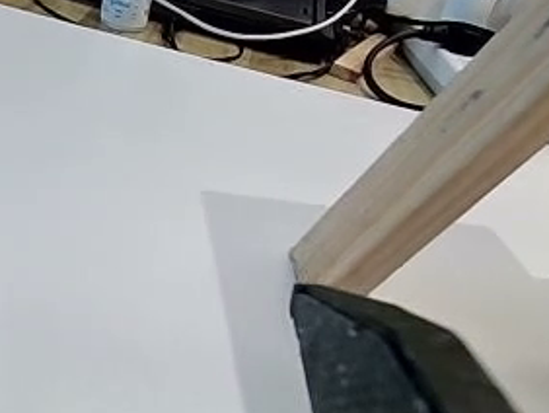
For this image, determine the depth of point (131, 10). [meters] Roughly 0.468 m from the viewpoint.
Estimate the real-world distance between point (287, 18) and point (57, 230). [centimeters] They're about 34.7 cm apart.
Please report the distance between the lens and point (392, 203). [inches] I'd say 8.1 in.
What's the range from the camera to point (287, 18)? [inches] About 20.9 in from the camera.
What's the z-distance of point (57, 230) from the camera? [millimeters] The depth is 240 mm.
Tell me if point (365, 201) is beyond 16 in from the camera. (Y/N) N
